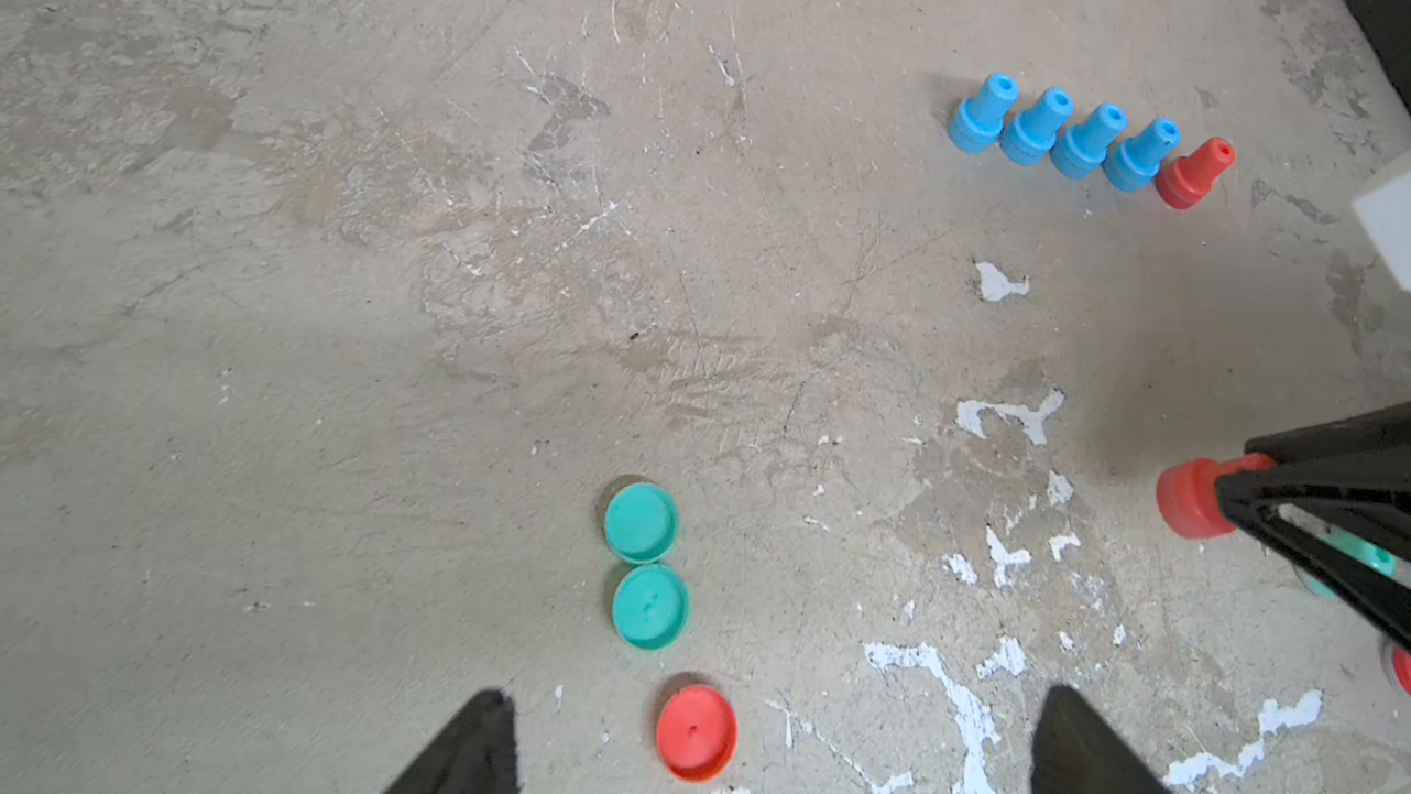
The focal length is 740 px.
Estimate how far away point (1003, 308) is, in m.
0.366
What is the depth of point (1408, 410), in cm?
22.4
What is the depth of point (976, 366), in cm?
34.7
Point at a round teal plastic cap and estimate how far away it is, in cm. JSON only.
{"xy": [649, 606], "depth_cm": 25.7}
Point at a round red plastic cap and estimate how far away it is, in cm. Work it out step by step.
Pixel: (700, 729)
Edge pixels: (663, 707), (730, 761)
Size in the image = √((730 - 663)² + (761 - 707)²) = 86 px
True size ≈ 2.8 cm
Depth = focal length · true size / size in the image = 740 · 2.8 / 86 = 24.1 cm
